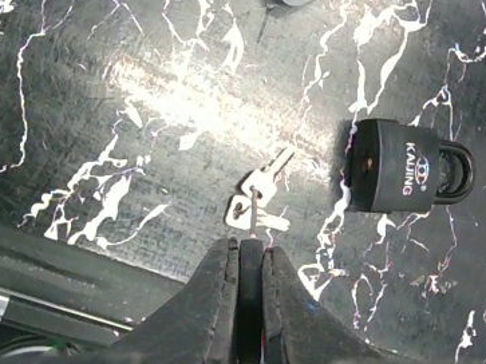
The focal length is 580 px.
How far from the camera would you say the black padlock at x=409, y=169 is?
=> The black padlock at x=409, y=169 sits about 349 millimeters away.
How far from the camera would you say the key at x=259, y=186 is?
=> The key at x=259, y=186 sits about 342 millimeters away.
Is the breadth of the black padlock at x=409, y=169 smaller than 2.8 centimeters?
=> No.
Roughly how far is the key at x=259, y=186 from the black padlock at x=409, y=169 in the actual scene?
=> approx 91 millimeters
